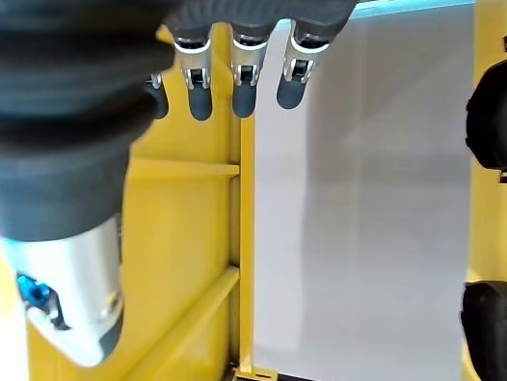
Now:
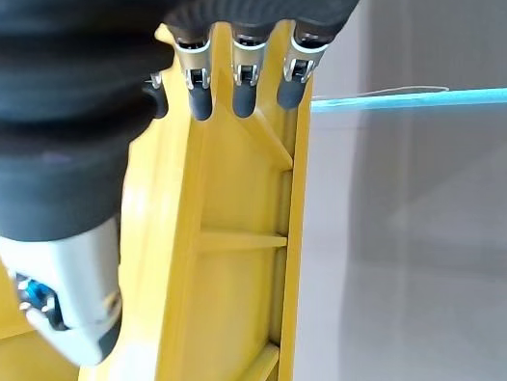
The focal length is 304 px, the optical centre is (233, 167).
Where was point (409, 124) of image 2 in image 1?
[363, 38]
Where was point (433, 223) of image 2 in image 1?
[384, 138]
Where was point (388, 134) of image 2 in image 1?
[343, 51]
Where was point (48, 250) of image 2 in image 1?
on the gripper
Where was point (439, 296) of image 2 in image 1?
[388, 206]
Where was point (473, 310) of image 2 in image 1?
[419, 214]
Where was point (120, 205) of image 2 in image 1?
on the gripper
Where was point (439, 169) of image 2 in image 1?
[391, 83]
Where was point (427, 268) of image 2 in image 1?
[378, 181]
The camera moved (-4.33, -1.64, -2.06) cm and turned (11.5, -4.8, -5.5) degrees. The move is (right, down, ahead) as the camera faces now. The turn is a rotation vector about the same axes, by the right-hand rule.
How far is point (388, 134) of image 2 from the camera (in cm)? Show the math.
Match in image 1: (343, 51)
Lens distortion: small
With the camera's turn undone = (343, 51) rotated by (-11.5, 4.8, 5.5) degrees = (374, 126)
Disparity in x = 374 - 388 = -14 px
Pixels from centre = 374 - 233 = 141 px
Depth = (focal length * move right - pixels from centre * move ahead) / disparity = (304 * (-4.33) - 141 * (-2.06)) / (-14) = (-1316.32 - (-290.46)) / (-14) = -1025.86 / (-14) = 73.3 cm
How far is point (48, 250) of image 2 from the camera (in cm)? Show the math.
Match in image 1: it moves with the camera, so can't triangulate
Depth by eye ~ 7.1 cm
